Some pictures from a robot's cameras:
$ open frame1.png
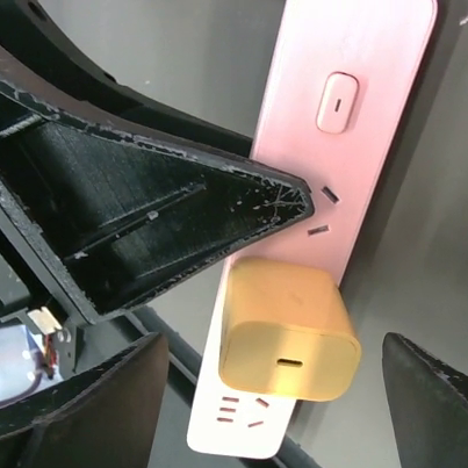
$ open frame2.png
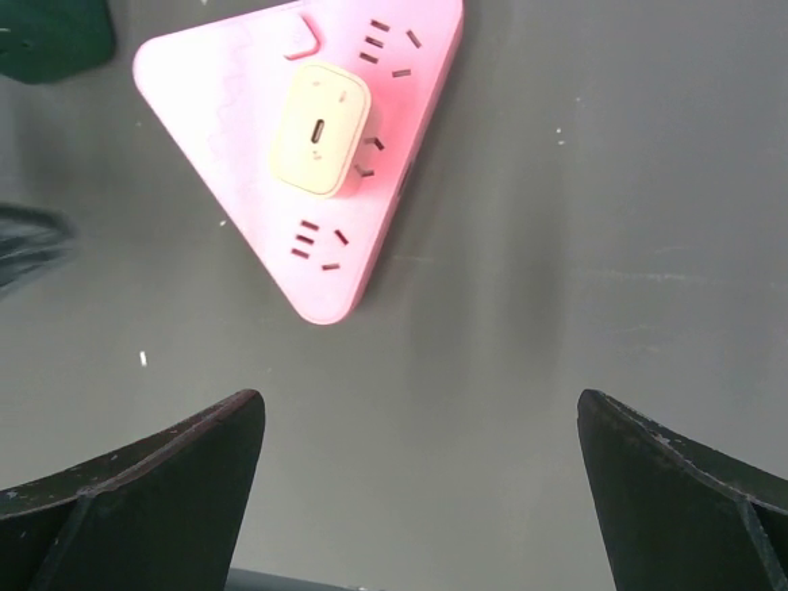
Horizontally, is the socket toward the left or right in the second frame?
Left.
